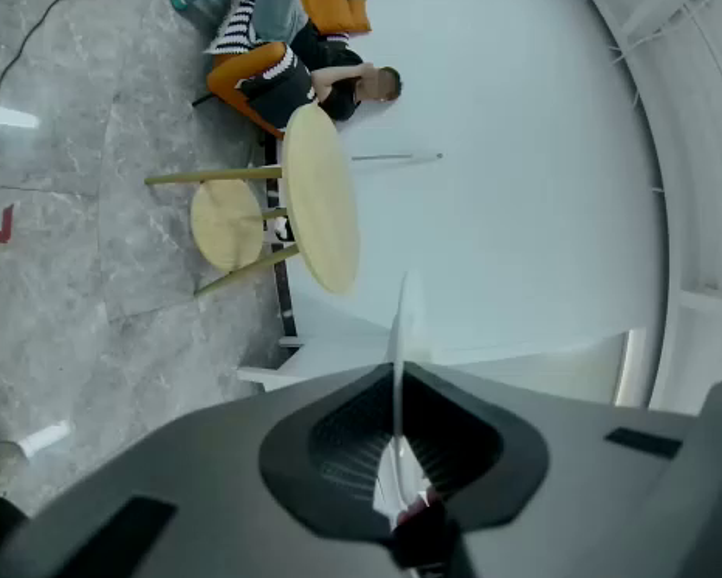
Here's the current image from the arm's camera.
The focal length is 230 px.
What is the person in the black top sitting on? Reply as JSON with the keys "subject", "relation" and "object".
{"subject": "person in black top", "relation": "on", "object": "orange seat"}
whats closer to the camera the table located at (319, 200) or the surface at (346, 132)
the table located at (319, 200)
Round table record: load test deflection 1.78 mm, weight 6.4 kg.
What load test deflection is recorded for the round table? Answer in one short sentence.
The recorded load test deflection is 1.78 mm.
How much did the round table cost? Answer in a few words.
Can't tell from the photo.
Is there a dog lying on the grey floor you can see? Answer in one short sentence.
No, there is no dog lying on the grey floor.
